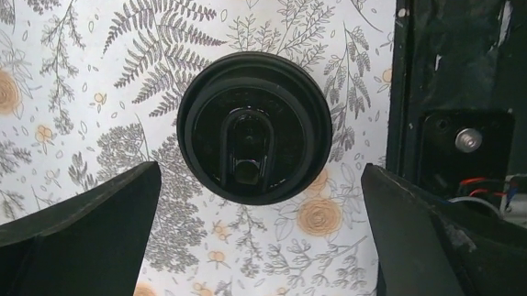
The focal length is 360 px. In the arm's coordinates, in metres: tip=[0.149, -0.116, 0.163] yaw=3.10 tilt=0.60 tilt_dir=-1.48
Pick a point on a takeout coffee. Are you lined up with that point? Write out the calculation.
Takeout coffee: pixel (253, 125)
Spot straight below the gripper: (268, 142)
Error right in the picture ≈ -0.008 m
Error up in the picture ≈ 0.009 m
Picture right, in the arm's axes = (cos(yaw), sin(yaw)) = (cos(3.10), sin(3.10)) = (-0.999, 0.042)
Picture up, in the arm's axes = (-sin(yaw), cos(yaw)) = (-0.042, -0.999)
Move = error right × picture right + error up × picture up = -0.008 × (-0.999, 0.042) + 0.009 × (-0.042, -0.999) = (0.008, -0.009) m
Goal = tip + move = (0.149, -0.116) + (0.008, -0.009) = (0.157, -0.125) m
Distance to move = √(0.008² + (-0.009)²) = 0.012 m
Lined up (within 0.02 m)? 0.012 < 0.02, so yes
